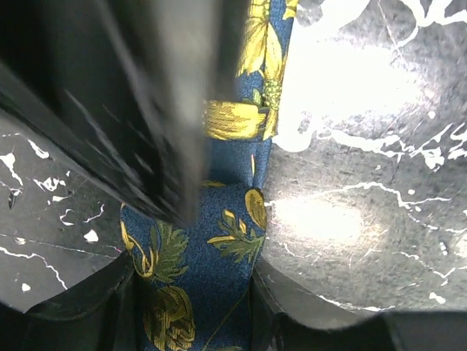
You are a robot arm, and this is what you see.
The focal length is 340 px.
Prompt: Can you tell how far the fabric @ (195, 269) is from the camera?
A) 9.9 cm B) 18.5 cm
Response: A

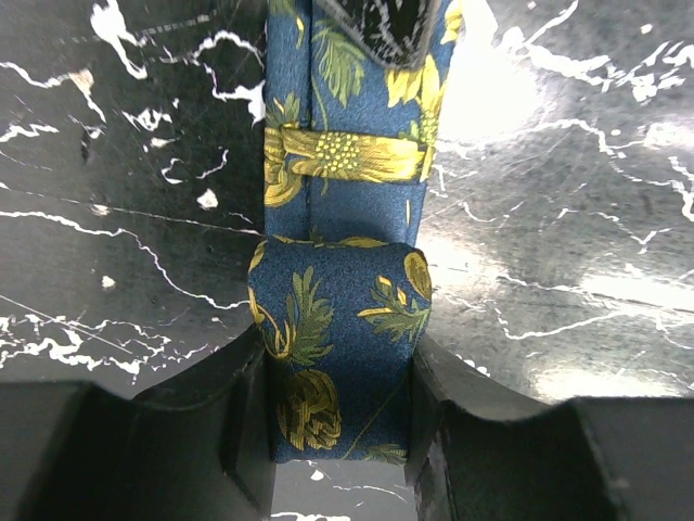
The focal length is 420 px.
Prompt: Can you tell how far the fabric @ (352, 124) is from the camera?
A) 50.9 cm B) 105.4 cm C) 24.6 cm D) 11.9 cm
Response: D

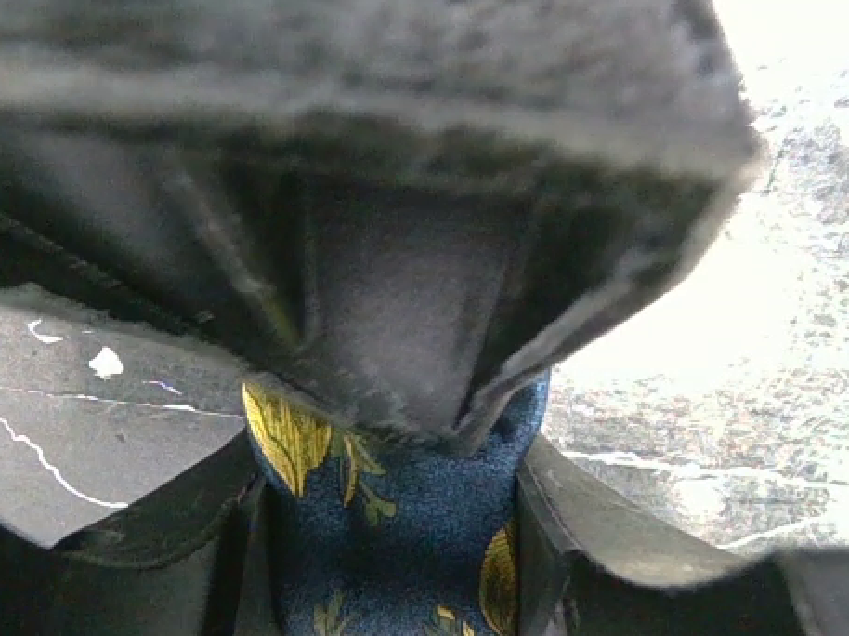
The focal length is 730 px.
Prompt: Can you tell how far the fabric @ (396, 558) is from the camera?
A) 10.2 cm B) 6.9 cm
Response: A

